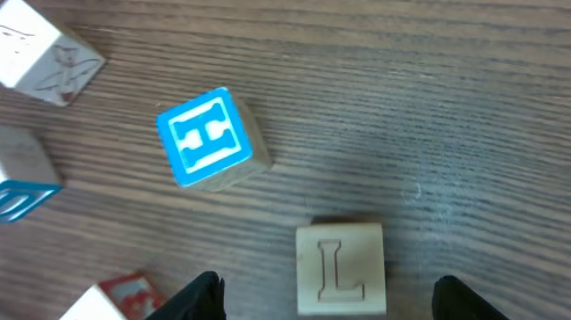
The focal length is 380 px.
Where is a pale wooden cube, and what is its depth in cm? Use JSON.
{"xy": [30, 52], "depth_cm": 15.1}
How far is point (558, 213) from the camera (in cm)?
15.3
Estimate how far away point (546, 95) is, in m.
0.161
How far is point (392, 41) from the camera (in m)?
0.171
